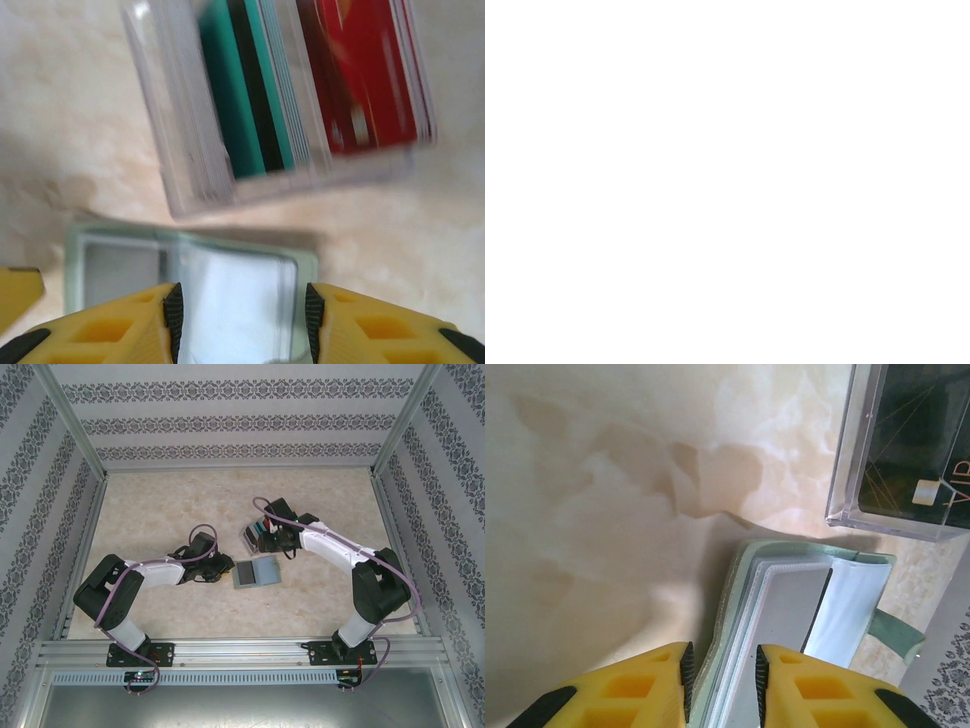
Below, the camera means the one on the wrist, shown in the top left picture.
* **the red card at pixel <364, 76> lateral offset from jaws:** right: 0.04 metres
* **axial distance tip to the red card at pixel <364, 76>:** 0.04 metres
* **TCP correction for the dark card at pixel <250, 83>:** right: 0.00 metres / up: 0.06 metres
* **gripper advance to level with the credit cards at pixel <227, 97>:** 0.06 metres
